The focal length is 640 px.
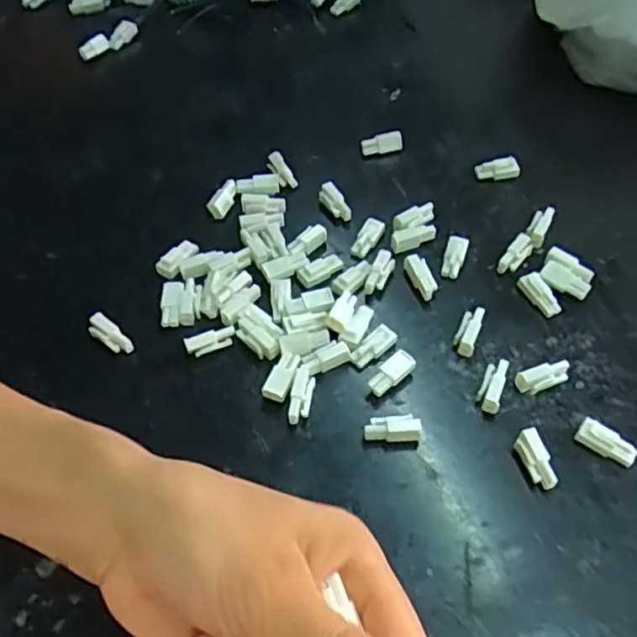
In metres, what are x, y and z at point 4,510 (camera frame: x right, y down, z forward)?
(-0.114, 0.070, 0.234)

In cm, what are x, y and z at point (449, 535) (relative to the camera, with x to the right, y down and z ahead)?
(5.4, 9.0, 26.6)

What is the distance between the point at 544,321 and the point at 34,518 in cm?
25.0

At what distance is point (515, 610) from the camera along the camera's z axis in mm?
248

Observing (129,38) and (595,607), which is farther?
(129,38)

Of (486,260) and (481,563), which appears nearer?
(481,563)

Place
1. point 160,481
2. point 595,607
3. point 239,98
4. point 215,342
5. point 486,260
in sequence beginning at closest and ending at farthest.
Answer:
point 160,481
point 595,607
point 215,342
point 486,260
point 239,98

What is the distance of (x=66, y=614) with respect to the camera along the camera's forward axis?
251 millimetres

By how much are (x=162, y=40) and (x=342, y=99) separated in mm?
167

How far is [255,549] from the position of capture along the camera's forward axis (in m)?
0.192

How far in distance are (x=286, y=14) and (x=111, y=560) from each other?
442 millimetres

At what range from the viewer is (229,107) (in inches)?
18.21

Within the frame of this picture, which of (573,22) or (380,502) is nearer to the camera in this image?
(380,502)

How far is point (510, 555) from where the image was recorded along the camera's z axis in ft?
0.857

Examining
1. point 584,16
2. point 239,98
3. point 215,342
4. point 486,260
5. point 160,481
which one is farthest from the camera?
point 239,98

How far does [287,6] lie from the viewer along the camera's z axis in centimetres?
51.3

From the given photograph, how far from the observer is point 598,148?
1.385ft

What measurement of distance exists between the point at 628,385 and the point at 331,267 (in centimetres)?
15.8

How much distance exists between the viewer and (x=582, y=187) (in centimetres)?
39.8

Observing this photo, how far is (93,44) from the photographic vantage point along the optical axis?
479 millimetres

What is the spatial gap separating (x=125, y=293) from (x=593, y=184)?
0.947 ft

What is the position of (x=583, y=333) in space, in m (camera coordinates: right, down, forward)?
(0.134, 0.007, 0.326)

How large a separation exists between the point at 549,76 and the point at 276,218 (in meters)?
0.252
